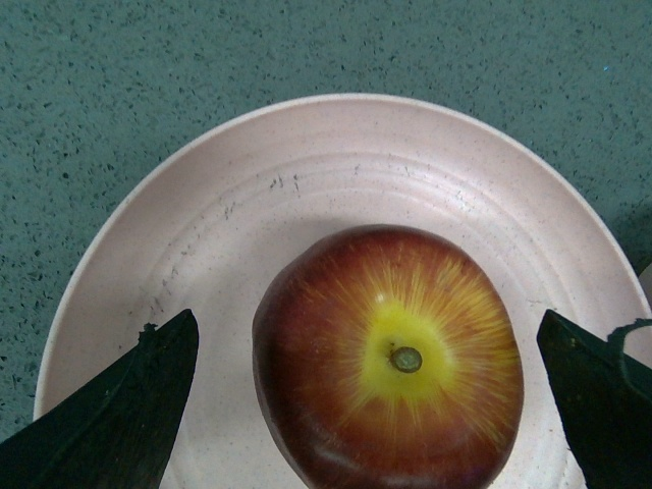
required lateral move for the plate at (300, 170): Left.
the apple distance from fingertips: 0.5 in.
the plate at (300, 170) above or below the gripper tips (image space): Above.
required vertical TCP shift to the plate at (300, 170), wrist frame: Up 0.5 in.
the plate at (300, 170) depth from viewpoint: 6.5 in.
